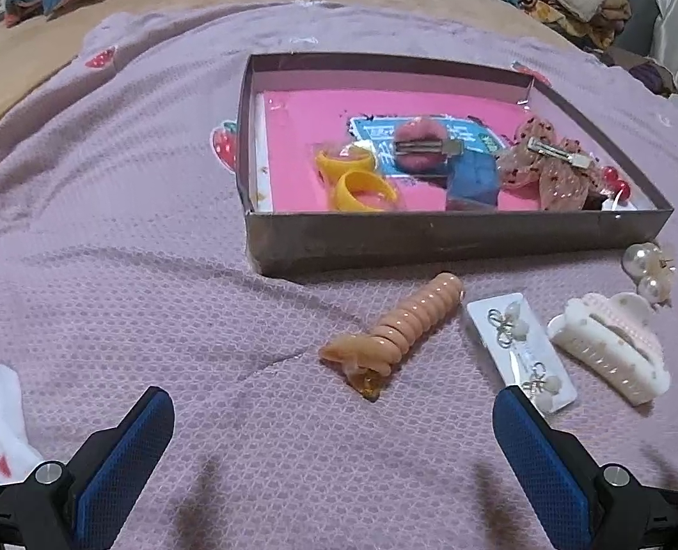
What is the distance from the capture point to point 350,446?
145 millimetres

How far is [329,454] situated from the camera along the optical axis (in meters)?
0.142

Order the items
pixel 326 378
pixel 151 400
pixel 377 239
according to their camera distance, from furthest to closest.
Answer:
pixel 377 239 > pixel 326 378 > pixel 151 400

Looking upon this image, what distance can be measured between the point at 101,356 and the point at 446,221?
0.172 metres

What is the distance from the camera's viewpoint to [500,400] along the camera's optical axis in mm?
106

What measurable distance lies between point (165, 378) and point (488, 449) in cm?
14.1

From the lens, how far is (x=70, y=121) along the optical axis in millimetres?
257

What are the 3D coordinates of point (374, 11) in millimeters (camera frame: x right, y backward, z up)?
(61, -546, 438)

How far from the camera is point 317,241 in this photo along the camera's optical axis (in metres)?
0.179

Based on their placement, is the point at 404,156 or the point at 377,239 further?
the point at 404,156

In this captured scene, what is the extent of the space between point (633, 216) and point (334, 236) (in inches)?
7.97

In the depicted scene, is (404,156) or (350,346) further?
(404,156)

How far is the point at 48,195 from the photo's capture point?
0.231 metres

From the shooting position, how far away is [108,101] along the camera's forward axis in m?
0.281

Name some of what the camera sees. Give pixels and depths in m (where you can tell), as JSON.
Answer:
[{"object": "dark shallow box", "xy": [434, 245], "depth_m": 0.194}, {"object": "purple quilt", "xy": [140, 261], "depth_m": 0.186}, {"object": "orange spiral hair tie", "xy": [399, 335]}, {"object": "earring card", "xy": [520, 347], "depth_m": 0.168}, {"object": "pink pompom clip", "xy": [421, 146], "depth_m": 0.240}, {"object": "dotted bow clip", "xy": [549, 165], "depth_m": 0.235}]

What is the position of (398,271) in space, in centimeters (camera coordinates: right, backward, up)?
(3.1, -20.1, 0.2)

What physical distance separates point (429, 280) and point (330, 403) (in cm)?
8.3

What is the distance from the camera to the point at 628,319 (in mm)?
166
